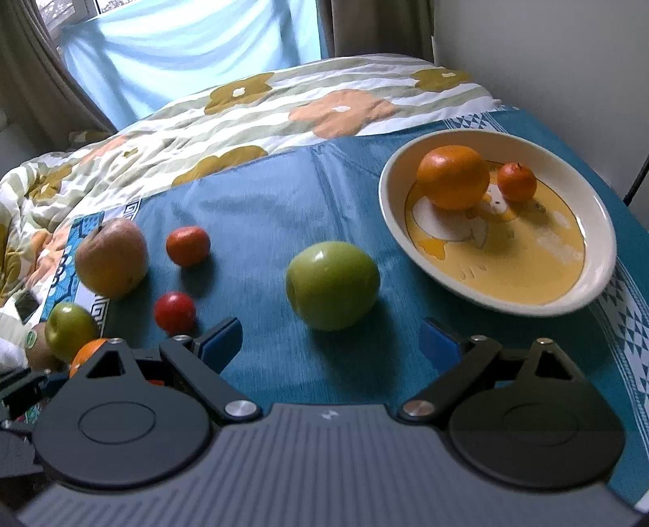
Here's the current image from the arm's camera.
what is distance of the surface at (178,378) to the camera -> 7.2 cm
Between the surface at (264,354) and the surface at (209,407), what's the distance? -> 12.8 cm
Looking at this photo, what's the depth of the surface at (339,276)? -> 16.0 cm
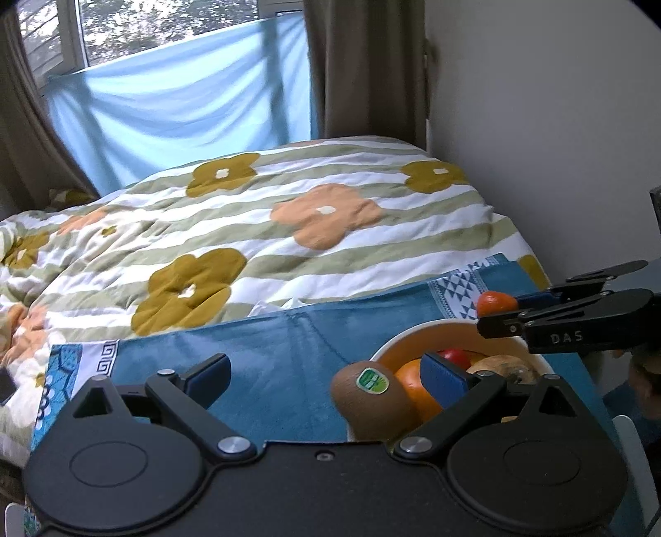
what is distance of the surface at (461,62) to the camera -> 83.9 cm
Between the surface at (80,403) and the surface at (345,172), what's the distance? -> 97.1 cm
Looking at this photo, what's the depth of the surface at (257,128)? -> 132.1 cm
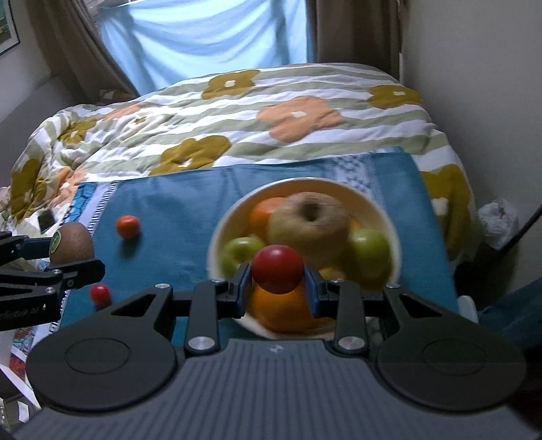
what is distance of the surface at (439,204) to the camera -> 49.6 cm
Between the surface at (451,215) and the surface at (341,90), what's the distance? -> 65.3 cm
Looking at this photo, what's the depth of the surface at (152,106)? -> 105.9 cm
